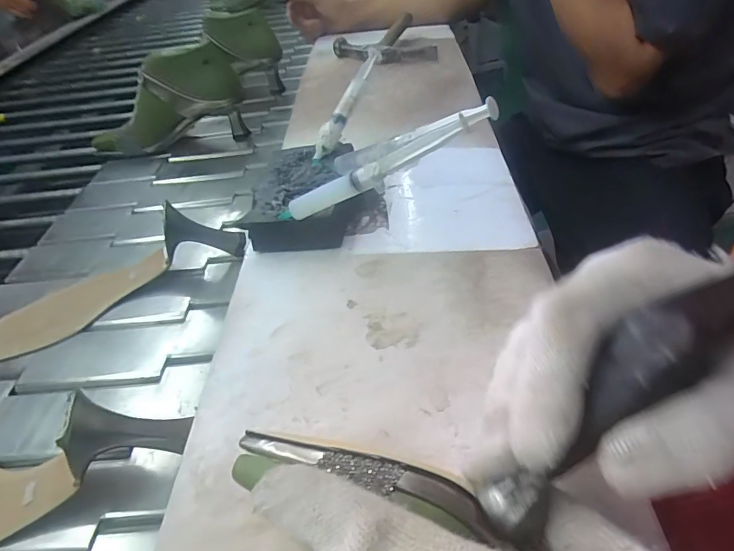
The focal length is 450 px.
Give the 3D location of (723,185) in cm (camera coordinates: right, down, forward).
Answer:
(55.7, -14.1, 65.3)

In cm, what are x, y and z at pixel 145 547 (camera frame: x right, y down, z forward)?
(-13.4, 16.7, 29.4)

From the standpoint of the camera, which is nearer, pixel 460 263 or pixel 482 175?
pixel 460 263

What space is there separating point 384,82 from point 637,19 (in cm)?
33.6

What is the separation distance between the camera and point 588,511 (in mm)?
161

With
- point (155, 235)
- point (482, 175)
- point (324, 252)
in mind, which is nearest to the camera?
point (324, 252)

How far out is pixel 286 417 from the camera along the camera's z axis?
0.284 meters

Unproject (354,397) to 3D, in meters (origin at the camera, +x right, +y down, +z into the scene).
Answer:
(-0.007, 0.076, 0.284)

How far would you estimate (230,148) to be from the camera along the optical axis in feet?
2.325

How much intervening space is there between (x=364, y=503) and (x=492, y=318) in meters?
0.194

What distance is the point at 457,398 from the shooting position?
0.889 feet

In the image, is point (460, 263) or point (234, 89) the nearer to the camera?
point (460, 263)

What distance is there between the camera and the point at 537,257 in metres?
0.349

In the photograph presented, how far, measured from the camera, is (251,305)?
1.179 ft

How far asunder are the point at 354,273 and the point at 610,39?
0.475 metres

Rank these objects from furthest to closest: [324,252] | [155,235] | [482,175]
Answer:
1. [155,235]
2. [482,175]
3. [324,252]

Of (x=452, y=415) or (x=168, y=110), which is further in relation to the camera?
(x=168, y=110)

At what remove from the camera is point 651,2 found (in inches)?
20.60

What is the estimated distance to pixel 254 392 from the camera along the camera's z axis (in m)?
0.300

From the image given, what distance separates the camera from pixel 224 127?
30.14 inches

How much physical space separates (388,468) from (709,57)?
0.752 meters

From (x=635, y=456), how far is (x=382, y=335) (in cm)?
19.9

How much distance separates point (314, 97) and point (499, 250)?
0.422 m
